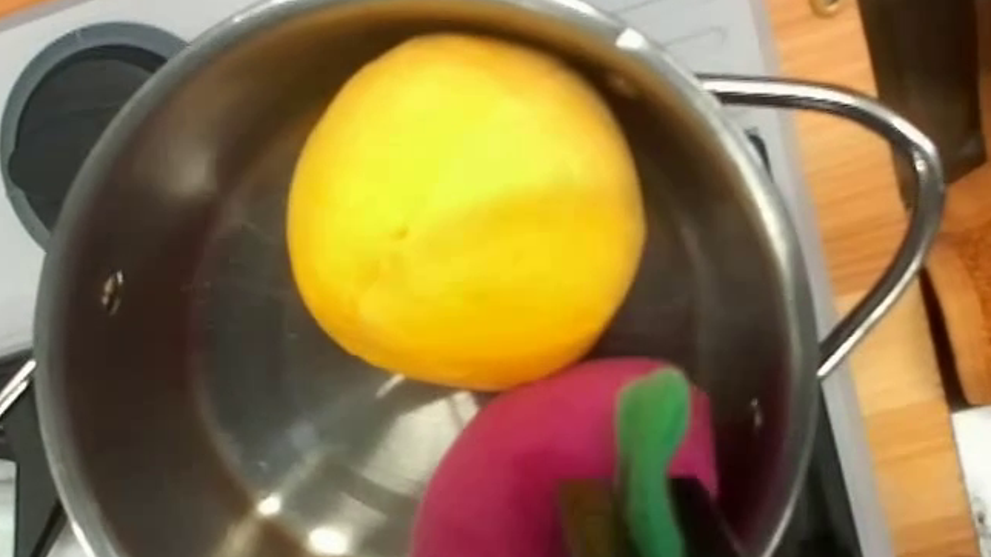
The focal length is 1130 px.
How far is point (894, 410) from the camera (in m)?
0.261
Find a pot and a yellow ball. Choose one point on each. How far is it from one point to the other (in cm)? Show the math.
Pot: pixel (248, 451), depth ≈ 23.4 cm
Yellow ball: pixel (467, 228), depth ≈ 17.3 cm
Offset in the image plane ≈ 5.7 cm
Depth offset = 23.4 - 17.3 = 6.1 cm
Total distance = √(offset in the image plane² + depth offset²) = √(5.7² + 6.1²) = 8.3 cm
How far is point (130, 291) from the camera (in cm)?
20.2
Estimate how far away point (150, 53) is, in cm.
24.4
